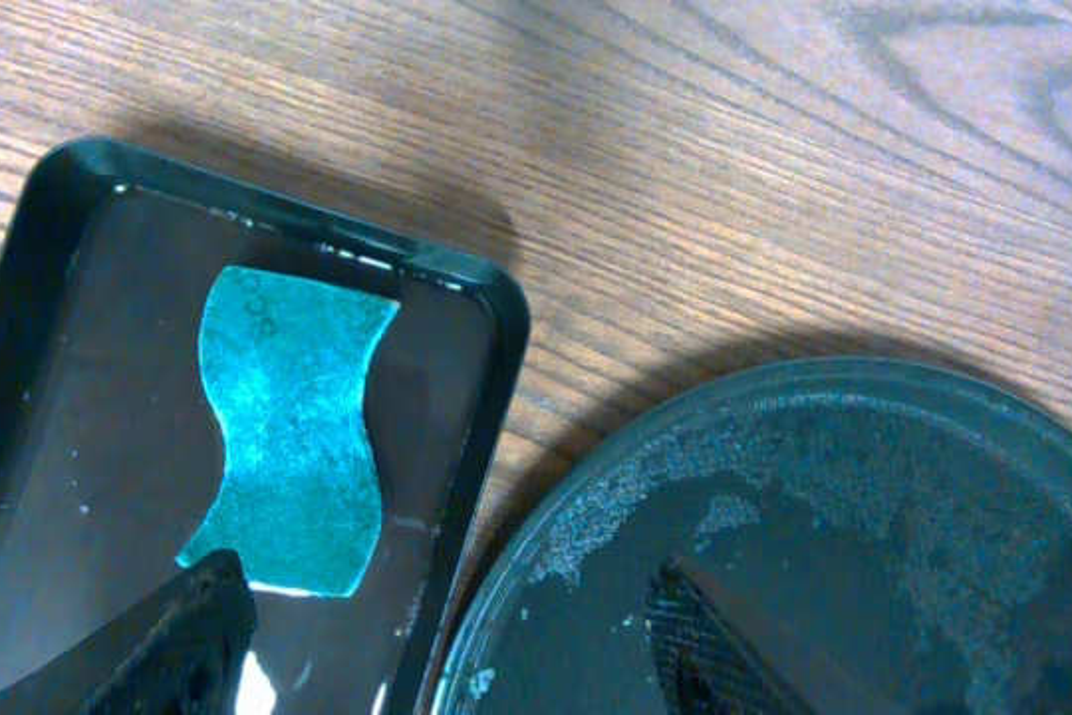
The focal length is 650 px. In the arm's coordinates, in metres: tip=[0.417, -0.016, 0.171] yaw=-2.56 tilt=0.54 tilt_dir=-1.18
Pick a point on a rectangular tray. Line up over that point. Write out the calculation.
Rectangular tray: pixel (76, 459)
Where the gripper would land: (398, 470)
Gap right in the image ≈ -0.129 m
Gap up in the image ≈ 0.004 m
Image right, in the arm's axes = (cos(yaw), sin(yaw)) = (cos(-2.56), sin(-2.56)) = (-0.836, -0.549)
Image up, in the arm's axes = (-sin(yaw), cos(yaw)) = (0.549, -0.836)
Move = gap right × image right + gap up × image up = -0.129 × (-0.836, -0.549) + 0.004 × (0.549, -0.836) = (0.110, 0.067) m
Target = tip + move = (0.417, -0.016) + (0.110, 0.067) = (0.527, 0.051) m
Distance to move = √(0.110² + 0.067²) = 0.129 m
Lined up to begin with (within 0.02 m)? 0.129 ≥ 0.02, so no
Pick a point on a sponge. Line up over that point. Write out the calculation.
Sponge: pixel (292, 330)
Where the gripper would land: (398, 470)
Gap right in the image ≈ -0.042 m
Gap up in the image ≈ 0.055 m
Image right, in the arm's axes = (cos(yaw), sin(yaw)) = (cos(-2.56), sin(-2.56)) = (-0.836, -0.549)
Image up, in the arm's axes = (-sin(yaw), cos(yaw)) = (0.549, -0.836)
Move = gap right × image right + gap up × image up = -0.042 × (-0.836, -0.549) + 0.055 × (0.549, -0.836) = (0.065, -0.023) m
Target = tip + move = (0.417, -0.016) + (0.065, -0.023) = (0.482, -0.039) m
Distance to move = √(0.065² + (-0.023)²) = 0.069 m
Lined up to begin with (within 0.02 m)? 0.069 ≥ 0.02, so no
